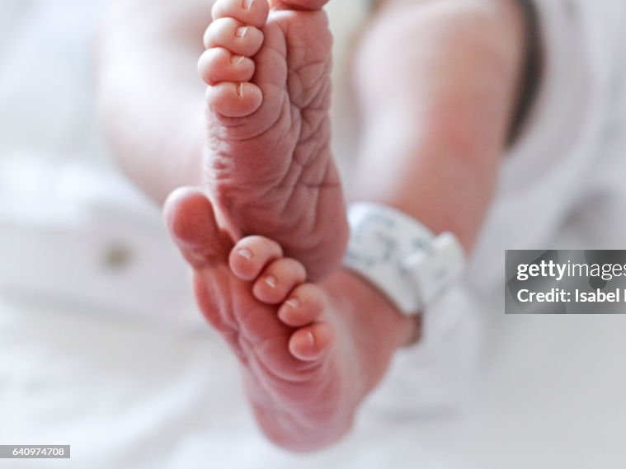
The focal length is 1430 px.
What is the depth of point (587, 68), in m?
0.478
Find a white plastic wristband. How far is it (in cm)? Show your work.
Position in the image: (402, 255)
Edges: (349, 222), (451, 286)
Size in the image = √((451 - 349)² + (286 - 222)²) = 120 px
Actual size ≈ 3.2 cm
Depth = focal length × actual size / size in the image = 1430 × 3.2 / 120 = 38.1 cm
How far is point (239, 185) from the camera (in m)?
0.315
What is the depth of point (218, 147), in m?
0.312
